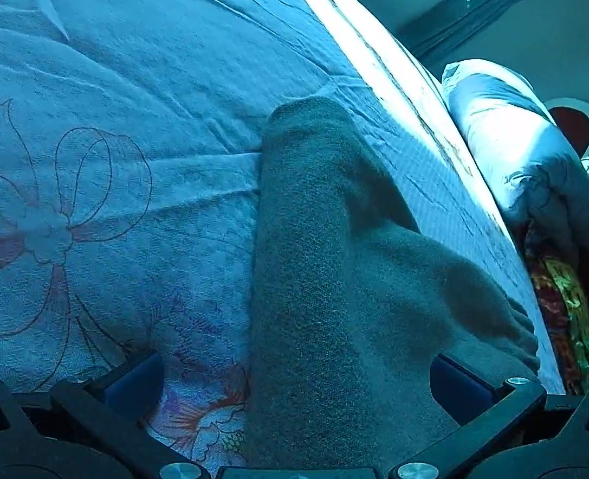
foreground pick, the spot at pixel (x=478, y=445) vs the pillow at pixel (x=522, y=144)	the spot at pixel (x=478, y=445)
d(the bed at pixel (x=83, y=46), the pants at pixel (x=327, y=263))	17.1 cm
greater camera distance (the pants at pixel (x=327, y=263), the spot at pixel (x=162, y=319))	the pants at pixel (x=327, y=263)
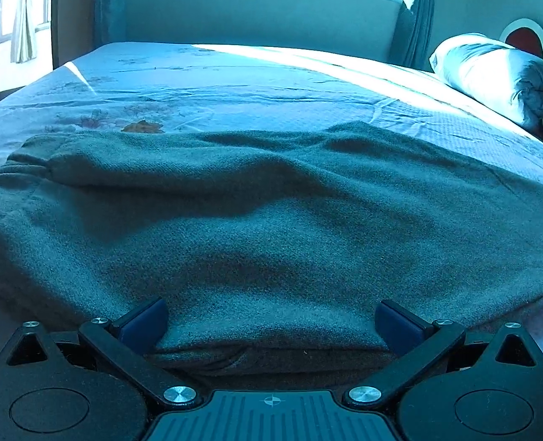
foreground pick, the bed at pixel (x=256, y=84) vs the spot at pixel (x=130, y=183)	the spot at pixel (x=130, y=183)
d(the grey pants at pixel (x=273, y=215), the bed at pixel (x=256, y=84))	41.6 cm
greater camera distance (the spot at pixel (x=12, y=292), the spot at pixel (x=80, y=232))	the spot at pixel (x=80, y=232)
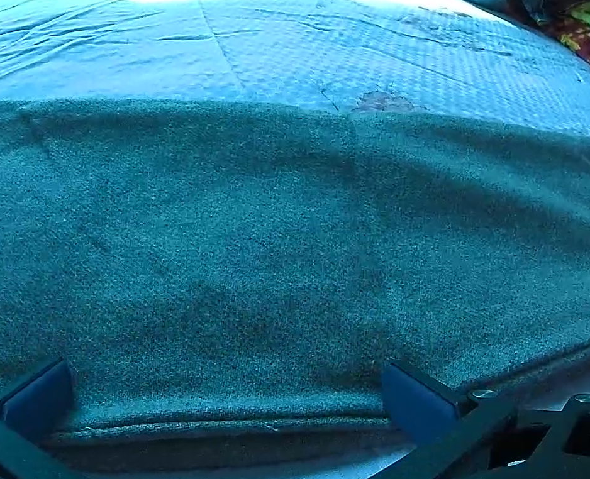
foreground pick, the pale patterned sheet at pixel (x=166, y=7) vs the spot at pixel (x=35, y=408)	the spot at pixel (x=35, y=408)
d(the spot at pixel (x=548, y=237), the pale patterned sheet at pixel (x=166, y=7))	42.3 cm
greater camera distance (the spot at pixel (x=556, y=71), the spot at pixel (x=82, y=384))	the spot at pixel (x=556, y=71)
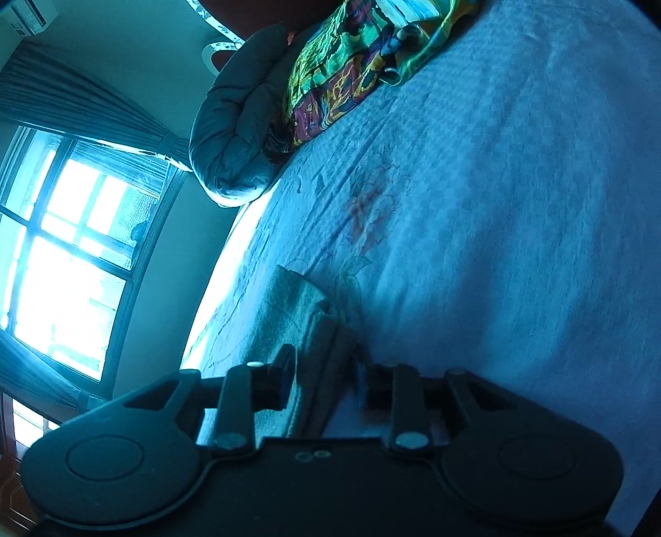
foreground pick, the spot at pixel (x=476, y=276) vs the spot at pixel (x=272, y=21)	the spot at pixel (x=476, y=276)
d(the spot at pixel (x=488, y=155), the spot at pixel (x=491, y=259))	5.3 cm
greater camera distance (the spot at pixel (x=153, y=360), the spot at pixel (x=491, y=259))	the spot at pixel (x=153, y=360)
